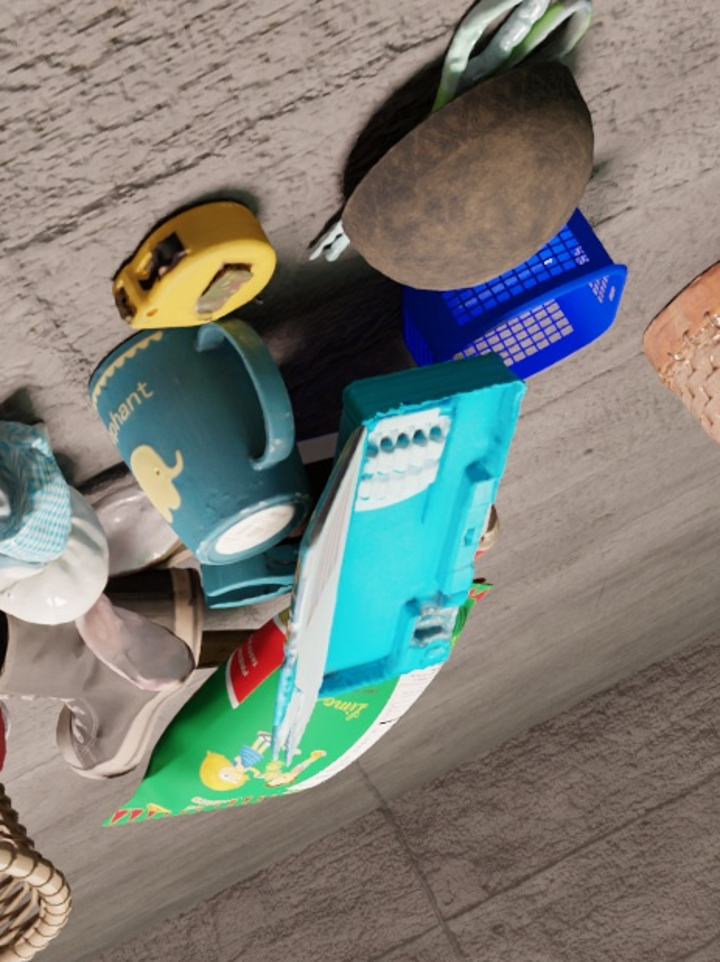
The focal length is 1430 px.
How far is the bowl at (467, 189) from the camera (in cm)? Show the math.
Edges: (362, 258), (590, 111)
Actual span ≈ 12.2 cm
Span in the image = √((590 - 362)² + (258 - 111)²) = 271 px
Distance = focal length × actual span / span in the image = 1430 × 12.2 / 271 = 64.4 cm
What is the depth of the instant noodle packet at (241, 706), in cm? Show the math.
Edges: (109, 824), (437, 667)
Actual span ≈ 24.7 cm
Span in the image = √((437 - 109)² + (824 - 667)²) = 364 px
Distance = focal length × actual span / span in the image = 1430 × 24.7 / 364 = 97.0 cm
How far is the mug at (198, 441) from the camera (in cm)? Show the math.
Edges: (149, 329), (267, 550)
Actual span ≈ 12.0 cm
Span in the image = √((267 - 149)² + (550 - 329)²) = 251 px
Distance = focal length × actual span / span in the image = 1430 × 12.0 / 251 = 68.4 cm
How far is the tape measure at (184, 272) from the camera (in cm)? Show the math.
Edges: (115, 306), (262, 227)
Actual span ≈ 7.3 cm
Span in the image = √((262 - 115)² + (306 - 227)²) = 167 px
Distance = focal length × actual span / span in the image = 1430 × 7.3 / 167 = 62.5 cm
